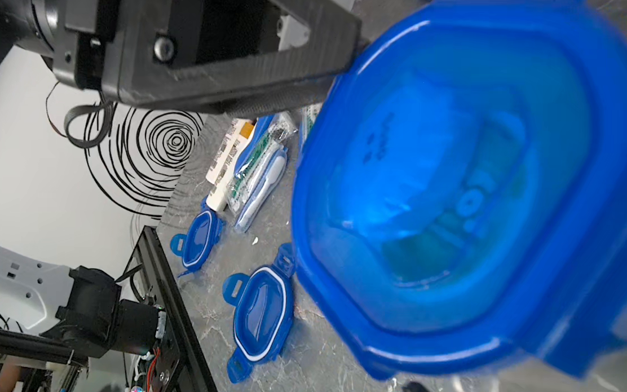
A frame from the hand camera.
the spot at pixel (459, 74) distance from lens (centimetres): 9.2
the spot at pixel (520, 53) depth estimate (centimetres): 8.3
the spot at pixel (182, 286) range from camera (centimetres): 52.7
